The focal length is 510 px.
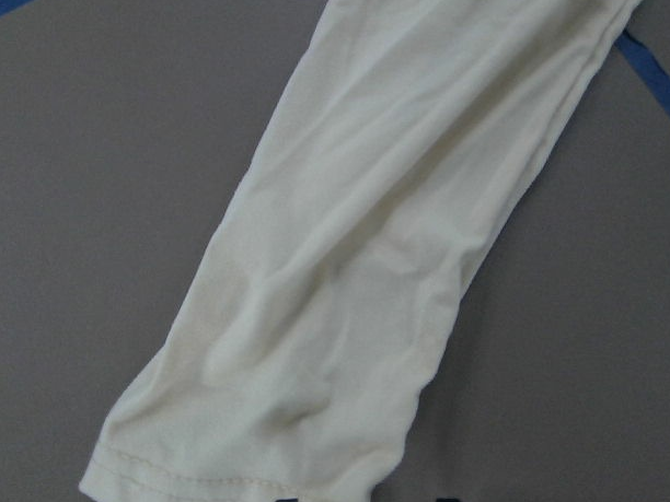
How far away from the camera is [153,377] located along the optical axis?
167 millimetres

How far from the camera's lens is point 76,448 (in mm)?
169

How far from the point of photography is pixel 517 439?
0.553ft

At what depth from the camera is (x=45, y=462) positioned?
6.61 inches

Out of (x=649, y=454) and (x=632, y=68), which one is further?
(x=632, y=68)

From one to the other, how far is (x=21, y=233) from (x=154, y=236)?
0.048 meters

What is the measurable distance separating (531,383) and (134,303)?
5.47 inches

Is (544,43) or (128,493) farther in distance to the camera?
(544,43)

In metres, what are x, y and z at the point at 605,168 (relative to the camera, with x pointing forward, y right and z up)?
(0.185, 0.098, 0.030)

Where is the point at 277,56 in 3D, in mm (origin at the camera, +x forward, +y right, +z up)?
(194, -22, 74)

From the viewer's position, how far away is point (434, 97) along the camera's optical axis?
0.594 ft

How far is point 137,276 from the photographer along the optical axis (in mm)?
179

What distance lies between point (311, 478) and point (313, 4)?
17.2 centimetres

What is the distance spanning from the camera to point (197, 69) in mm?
193

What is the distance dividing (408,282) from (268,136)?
72 mm

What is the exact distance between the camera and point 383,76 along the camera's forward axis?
187mm

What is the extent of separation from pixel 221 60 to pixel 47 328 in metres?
0.116

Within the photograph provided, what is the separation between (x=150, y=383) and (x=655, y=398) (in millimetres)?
168

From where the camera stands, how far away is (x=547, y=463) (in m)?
0.167

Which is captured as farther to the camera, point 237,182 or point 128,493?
point 237,182

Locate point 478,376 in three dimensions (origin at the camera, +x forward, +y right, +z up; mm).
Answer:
(172, 49, -43)
